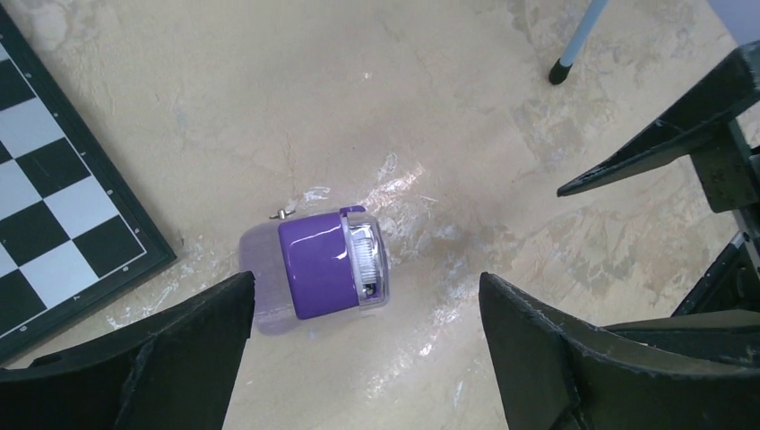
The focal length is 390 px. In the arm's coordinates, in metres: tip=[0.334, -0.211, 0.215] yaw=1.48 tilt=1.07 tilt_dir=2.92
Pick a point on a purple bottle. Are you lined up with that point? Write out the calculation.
Purple bottle: at (312, 255)
Spot straight below the gripper: (364, 281)
Error right in the picture ≈ -0.021 m
Error up in the picture ≈ 0.009 m
Picture right, in the arm's axes = (cos(yaw), sin(yaw)) = (cos(1.48), sin(1.48)) = (0.091, 0.996)
Picture up, in the arm's axes = (-sin(yaw), cos(yaw)) = (-0.996, 0.091)
Move = error right × picture right + error up × picture up = -0.021 × (0.091, 0.996) + 0.009 × (-0.996, 0.091) = (-0.011, -0.020) m
Goal = tip + move = (0.334, -0.211) + (-0.011, -0.020) = (0.323, -0.231) m
Distance to move = √((-0.011)² + (-0.020)²) = 0.023 m
Lined up (within 0.02 m)? 0.023 ≥ 0.02, so no
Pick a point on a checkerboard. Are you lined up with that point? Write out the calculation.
Checkerboard: at (74, 244)
Spot straight below the gripper: (364, 281)
Error right in the picture ≈ -0.184 m
Error up in the picture ≈ 0.031 m
Picture right, in the arm's axes = (cos(yaw), sin(yaw)) = (cos(1.48), sin(1.48)) = (0.091, 0.996)
Picture up, in the arm's axes = (-sin(yaw), cos(yaw)) = (-0.996, 0.091)
Move = error right × picture right + error up × picture up = -0.184 × (0.091, 0.996) + 0.031 × (-0.996, 0.091) = (-0.048, -0.180) m
Goal = tip + move = (0.334, -0.211) + (-0.048, -0.180) = (0.286, -0.391) m
Distance to move = √((-0.048)² + (-0.180)²) = 0.186 m
Lined up (within 0.02 m)? 0.186 ≥ 0.02, so no
